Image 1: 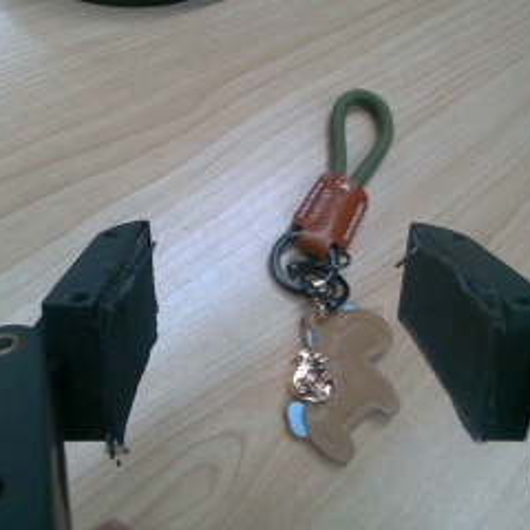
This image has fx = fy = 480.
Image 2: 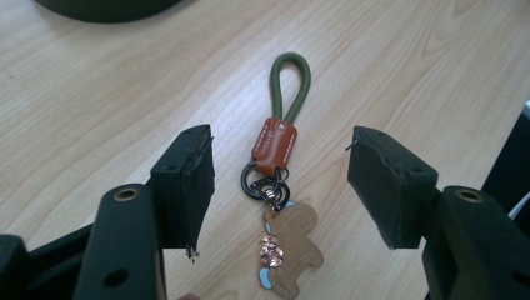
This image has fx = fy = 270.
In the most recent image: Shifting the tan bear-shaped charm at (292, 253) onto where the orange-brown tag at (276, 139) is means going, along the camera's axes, 0.9cm left, 7.3cm up and 1.5cm forward.
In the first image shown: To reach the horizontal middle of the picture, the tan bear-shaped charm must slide left.
